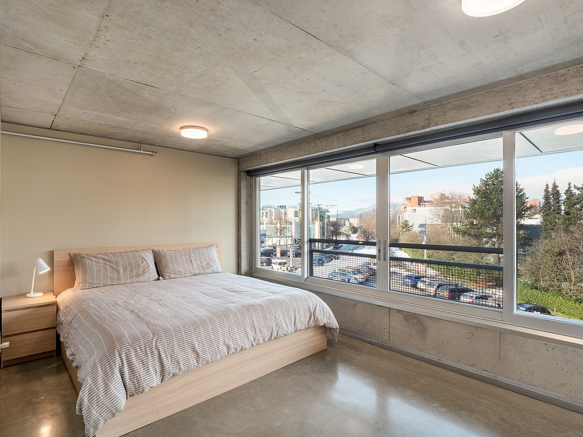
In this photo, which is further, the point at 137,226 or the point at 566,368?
the point at 137,226

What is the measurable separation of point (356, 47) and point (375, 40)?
127mm

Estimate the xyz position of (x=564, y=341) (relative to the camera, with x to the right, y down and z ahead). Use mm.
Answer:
(2029, 913, 2434)

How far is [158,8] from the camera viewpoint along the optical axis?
1649 millimetres

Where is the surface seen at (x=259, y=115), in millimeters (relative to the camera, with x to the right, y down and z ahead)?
(-332, -1045, 3287)

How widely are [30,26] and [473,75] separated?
286 centimetres

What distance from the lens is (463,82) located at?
8.35ft

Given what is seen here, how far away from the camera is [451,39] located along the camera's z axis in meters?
1.94

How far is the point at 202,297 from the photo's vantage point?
313 centimetres

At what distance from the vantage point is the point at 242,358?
272cm

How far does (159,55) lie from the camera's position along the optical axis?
6.84 ft

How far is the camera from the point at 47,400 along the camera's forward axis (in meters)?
2.40

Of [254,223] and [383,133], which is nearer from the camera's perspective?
[383,133]

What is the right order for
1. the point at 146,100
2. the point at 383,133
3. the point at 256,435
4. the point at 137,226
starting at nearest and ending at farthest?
the point at 256,435, the point at 146,100, the point at 383,133, the point at 137,226

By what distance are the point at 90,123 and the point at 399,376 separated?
404 cm

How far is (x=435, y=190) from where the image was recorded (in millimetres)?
3343

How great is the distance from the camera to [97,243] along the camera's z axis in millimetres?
3965

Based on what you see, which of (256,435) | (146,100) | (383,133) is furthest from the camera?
(383,133)

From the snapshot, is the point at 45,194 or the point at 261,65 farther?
the point at 45,194

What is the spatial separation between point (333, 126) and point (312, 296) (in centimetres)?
190

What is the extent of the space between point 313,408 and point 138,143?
3841mm

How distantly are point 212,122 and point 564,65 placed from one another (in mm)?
2985

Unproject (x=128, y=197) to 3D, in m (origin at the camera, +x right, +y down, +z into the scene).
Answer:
(-2.18, -0.28, 4.23)
